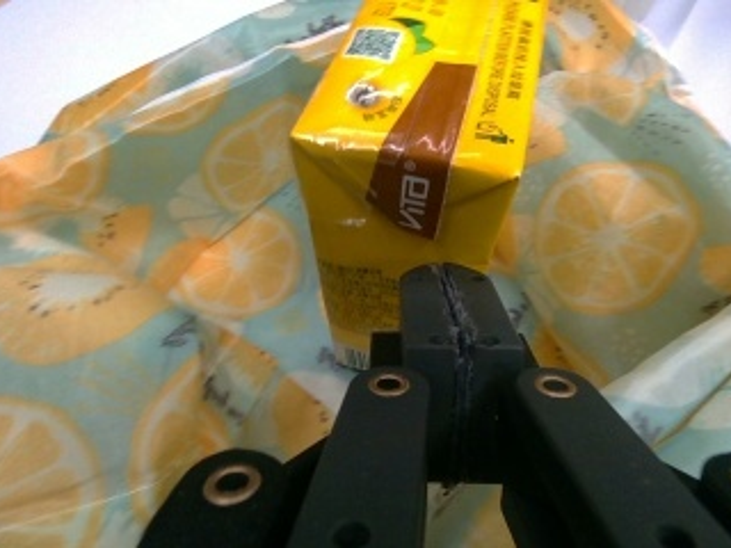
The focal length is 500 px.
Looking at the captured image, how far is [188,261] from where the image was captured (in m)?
0.194

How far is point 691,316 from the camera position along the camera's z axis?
129 mm

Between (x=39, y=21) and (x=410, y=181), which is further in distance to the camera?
(x=39, y=21)

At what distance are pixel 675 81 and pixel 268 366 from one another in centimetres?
19.3

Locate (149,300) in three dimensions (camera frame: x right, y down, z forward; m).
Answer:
(-0.057, 0.007, 0.135)

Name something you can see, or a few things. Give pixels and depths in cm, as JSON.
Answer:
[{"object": "bag", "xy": [85, 309], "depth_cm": 12.4}, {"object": "carton", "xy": [416, 147], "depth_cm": 10.7}]

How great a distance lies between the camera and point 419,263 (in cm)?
11.3

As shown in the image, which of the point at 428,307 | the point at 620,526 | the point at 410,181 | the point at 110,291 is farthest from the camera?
the point at 110,291

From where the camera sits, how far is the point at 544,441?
60mm

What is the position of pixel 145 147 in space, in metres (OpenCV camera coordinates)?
(-0.065, -0.038, 0.152)

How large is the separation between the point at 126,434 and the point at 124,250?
0.279 feet

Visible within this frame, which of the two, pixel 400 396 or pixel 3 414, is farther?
pixel 3 414

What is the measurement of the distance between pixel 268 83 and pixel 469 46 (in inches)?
2.86

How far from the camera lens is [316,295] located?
18.9cm

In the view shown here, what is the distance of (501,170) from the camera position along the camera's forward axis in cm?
10.4

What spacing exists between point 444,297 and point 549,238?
0.081 m

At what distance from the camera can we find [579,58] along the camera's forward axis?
20.1cm

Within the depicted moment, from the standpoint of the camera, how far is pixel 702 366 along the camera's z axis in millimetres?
97
